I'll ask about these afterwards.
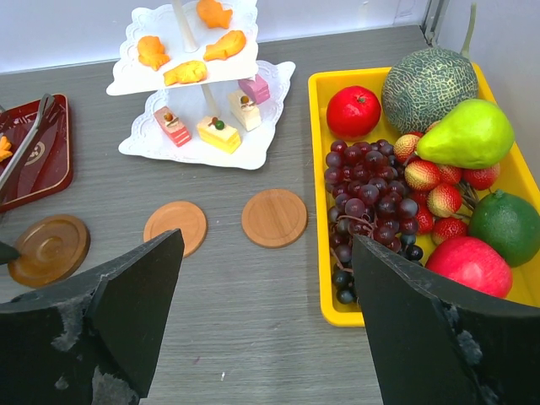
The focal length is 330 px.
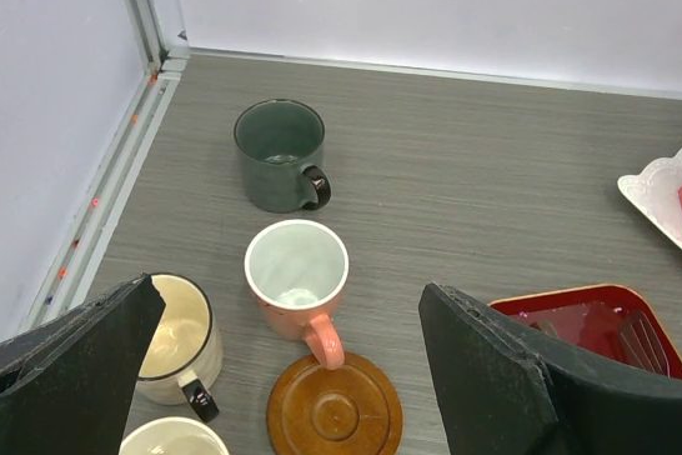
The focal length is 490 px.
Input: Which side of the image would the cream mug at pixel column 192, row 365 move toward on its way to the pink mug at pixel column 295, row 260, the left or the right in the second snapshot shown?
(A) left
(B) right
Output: (B)
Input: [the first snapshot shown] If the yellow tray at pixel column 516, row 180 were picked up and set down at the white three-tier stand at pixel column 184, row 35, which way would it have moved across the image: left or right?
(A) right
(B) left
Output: (B)
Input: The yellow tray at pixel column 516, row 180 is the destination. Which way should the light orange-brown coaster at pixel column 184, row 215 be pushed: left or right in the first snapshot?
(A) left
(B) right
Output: (B)
